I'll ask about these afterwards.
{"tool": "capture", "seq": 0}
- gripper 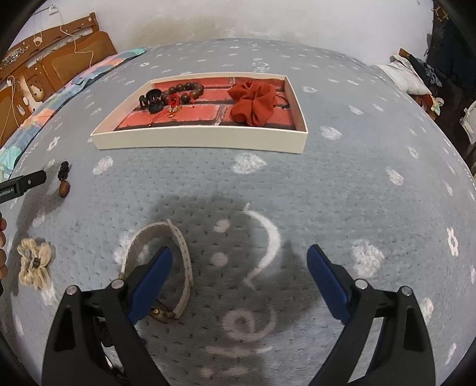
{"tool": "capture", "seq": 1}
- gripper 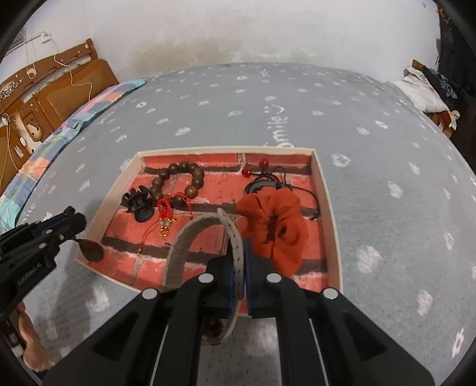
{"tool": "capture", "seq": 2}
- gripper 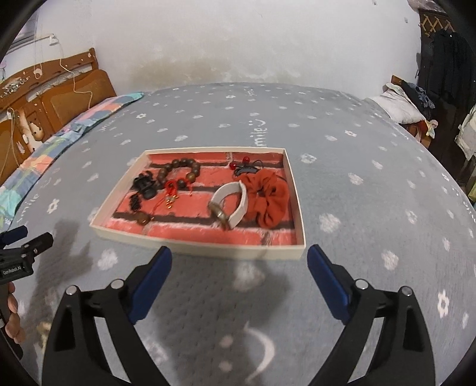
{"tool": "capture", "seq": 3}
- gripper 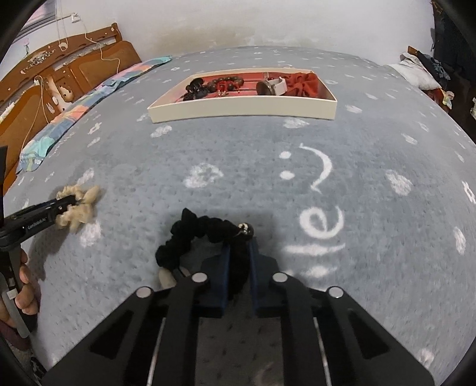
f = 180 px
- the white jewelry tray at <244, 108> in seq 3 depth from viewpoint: 10.5 inches
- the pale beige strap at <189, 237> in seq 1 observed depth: 5.3 inches
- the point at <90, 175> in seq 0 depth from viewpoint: 8.2 inches
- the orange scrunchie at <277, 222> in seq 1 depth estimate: 7.4 inches
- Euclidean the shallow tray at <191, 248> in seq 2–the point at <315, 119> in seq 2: 25.5 inches
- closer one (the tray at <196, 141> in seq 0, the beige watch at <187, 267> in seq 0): The beige watch
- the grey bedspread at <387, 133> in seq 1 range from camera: 14.3 inches
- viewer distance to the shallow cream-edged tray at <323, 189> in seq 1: 8.8 inches
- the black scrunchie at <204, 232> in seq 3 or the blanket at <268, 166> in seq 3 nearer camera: The black scrunchie
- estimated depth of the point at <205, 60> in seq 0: 22.2 inches
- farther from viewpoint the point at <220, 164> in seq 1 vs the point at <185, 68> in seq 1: The point at <185, 68> in seq 1
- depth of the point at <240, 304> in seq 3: 4.0 inches
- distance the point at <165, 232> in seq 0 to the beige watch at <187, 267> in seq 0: 1.7 inches
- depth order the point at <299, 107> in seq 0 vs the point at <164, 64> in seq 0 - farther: The point at <164, 64> in seq 0
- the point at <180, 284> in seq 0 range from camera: 5.1 inches
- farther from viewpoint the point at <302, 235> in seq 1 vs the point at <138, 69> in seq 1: The point at <138, 69> in seq 1
